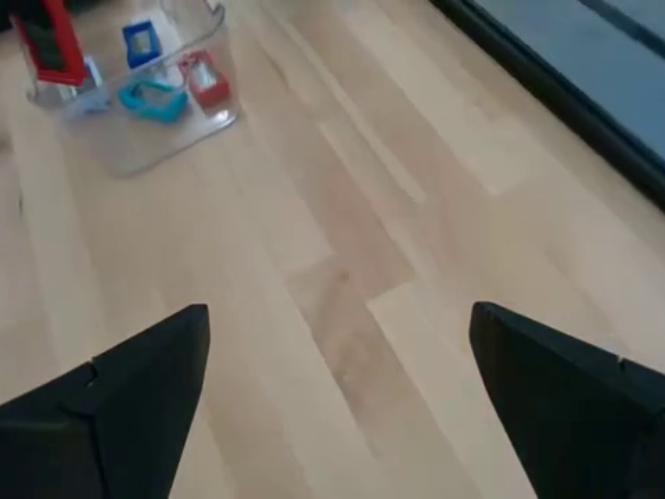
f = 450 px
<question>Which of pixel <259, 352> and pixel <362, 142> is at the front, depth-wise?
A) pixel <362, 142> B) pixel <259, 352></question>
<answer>B)</answer>
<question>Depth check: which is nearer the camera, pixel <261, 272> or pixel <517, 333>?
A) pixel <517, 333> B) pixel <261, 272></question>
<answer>A)</answer>
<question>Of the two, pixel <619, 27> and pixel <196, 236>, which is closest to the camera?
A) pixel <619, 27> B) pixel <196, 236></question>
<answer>B)</answer>
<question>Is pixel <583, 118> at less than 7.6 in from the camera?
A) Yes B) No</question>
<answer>B)</answer>
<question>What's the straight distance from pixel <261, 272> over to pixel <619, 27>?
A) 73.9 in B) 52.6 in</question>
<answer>A)</answer>
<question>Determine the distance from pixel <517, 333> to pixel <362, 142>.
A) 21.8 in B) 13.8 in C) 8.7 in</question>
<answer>B)</answer>
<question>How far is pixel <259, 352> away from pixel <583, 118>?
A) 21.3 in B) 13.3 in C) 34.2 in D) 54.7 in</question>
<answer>B)</answer>
